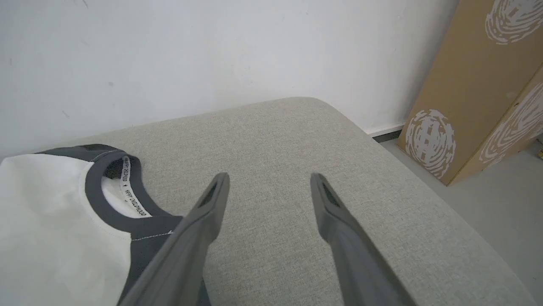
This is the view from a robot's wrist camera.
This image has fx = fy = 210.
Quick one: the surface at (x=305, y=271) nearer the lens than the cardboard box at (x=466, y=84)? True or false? true
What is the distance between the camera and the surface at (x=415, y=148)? about 790 millimeters
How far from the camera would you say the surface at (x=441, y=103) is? about 647 millimeters
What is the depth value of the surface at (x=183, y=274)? about 61 millimeters
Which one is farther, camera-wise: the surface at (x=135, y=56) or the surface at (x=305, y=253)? the surface at (x=135, y=56)
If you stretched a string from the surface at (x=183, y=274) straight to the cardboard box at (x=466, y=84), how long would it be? about 804 millimeters
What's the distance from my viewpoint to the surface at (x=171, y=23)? about 415 millimeters
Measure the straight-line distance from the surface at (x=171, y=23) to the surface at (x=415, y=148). about 882 millimeters
